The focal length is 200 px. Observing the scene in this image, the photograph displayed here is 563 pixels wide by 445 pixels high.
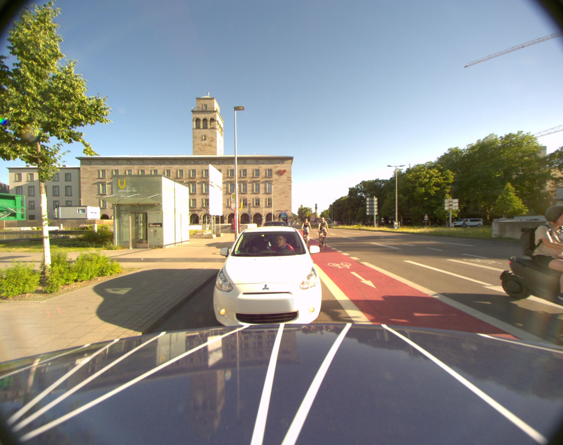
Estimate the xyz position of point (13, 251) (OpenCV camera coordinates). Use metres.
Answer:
(-14.31, 1.45, 10.51)

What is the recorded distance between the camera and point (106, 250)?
36.1 feet

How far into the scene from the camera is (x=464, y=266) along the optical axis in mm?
6673

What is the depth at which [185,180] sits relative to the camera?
182ft

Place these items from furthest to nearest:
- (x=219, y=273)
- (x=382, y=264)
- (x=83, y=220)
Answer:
(x=83, y=220), (x=382, y=264), (x=219, y=273)

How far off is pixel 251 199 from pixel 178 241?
43.6m

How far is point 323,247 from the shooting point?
11.3 m

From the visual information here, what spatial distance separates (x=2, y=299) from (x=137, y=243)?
9.23 metres

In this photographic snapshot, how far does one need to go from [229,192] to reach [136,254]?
4742 centimetres

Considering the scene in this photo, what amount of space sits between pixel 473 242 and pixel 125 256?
771 inches

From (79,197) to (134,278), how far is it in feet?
253

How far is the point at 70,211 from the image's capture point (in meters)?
44.2

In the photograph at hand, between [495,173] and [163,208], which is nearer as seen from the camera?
[163,208]

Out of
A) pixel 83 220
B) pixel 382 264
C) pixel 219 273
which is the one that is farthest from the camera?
pixel 83 220

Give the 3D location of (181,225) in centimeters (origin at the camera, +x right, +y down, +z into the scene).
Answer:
(-693, 8, 1349)

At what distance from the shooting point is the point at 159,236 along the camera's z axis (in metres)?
11.3

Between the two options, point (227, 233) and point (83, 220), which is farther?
point (83, 220)

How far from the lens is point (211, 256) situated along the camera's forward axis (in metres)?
9.57

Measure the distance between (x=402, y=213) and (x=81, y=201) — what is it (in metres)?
96.4

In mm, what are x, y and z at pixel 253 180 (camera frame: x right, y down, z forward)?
(-8226, -12521, 55782)

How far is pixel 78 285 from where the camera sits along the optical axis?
4.82 m

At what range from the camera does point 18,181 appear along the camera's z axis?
57.9 meters
